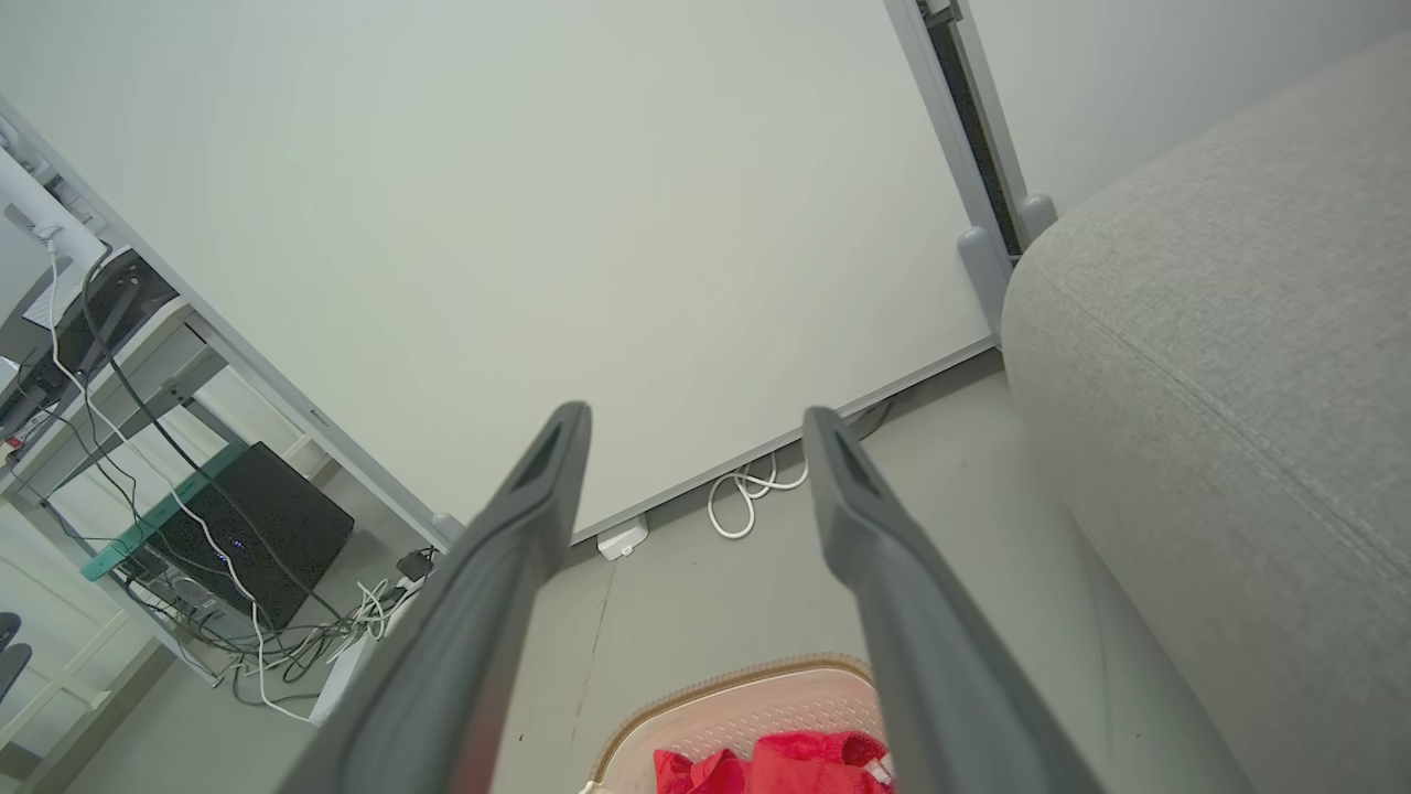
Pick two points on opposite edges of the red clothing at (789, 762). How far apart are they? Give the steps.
Real size ≈ 19.8 cm
Endpoints: (656, 762), (868, 762)
Size in the image = 868 - 656 = 212 px
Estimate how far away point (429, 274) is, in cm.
73.8
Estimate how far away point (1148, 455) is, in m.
0.28
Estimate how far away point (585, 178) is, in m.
0.67
